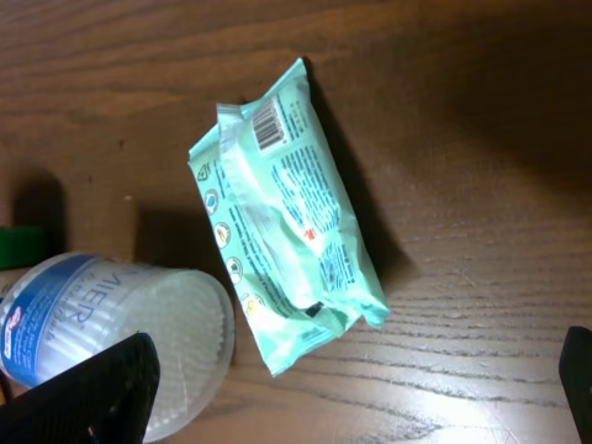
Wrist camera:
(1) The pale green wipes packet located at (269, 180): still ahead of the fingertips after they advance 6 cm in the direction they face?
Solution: yes
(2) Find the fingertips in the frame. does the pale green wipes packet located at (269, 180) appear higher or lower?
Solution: In the frame, the pale green wipes packet located at (269, 180) appears higher than the fingertips.
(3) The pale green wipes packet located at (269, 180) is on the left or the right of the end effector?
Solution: With the gripper as reference, the pale green wipes packet located at (269, 180) sits to the left.
